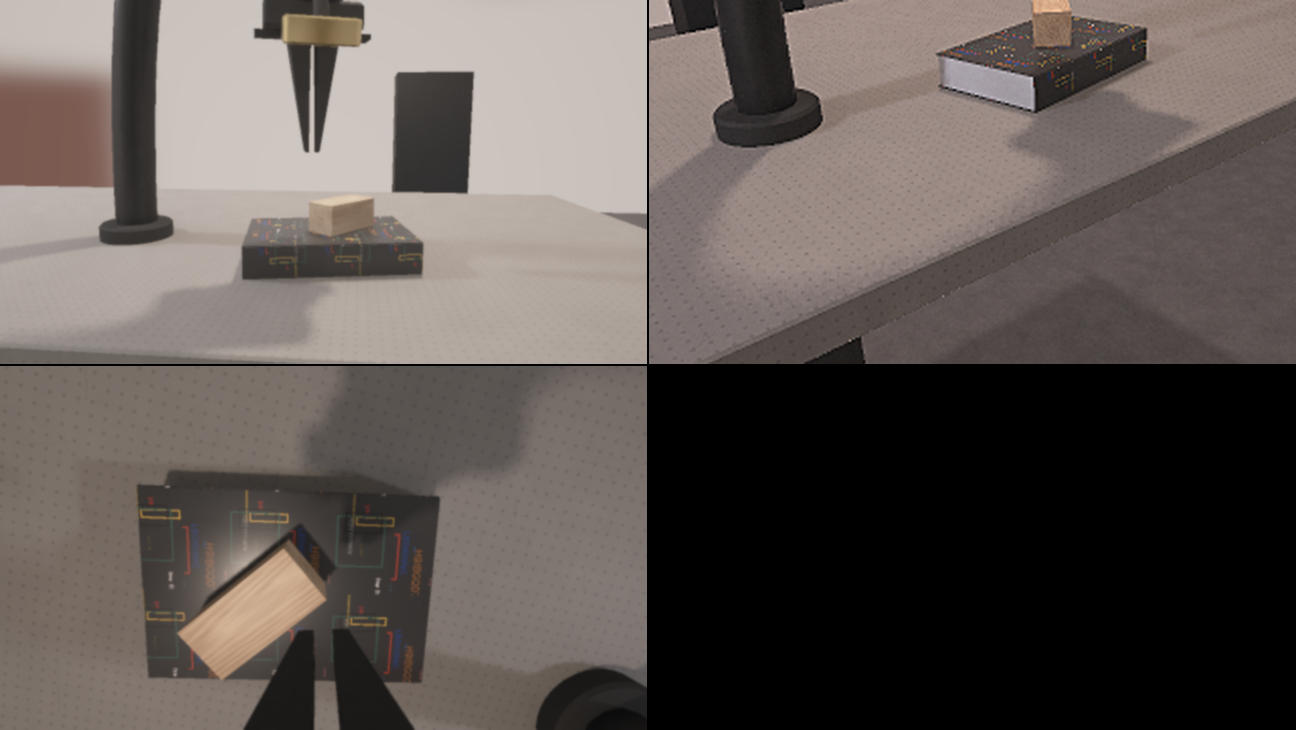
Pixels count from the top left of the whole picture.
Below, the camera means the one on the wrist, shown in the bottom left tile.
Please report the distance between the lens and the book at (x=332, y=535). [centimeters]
18.4 cm from the camera.
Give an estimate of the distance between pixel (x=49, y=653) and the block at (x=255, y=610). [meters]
0.186 m
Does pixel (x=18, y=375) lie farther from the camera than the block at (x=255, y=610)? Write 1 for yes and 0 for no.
1
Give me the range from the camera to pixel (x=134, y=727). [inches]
Looks like 9.4 in.
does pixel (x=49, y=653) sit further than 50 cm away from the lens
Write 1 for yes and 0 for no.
0
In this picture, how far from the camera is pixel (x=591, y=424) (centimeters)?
Maybe 20.8 cm.
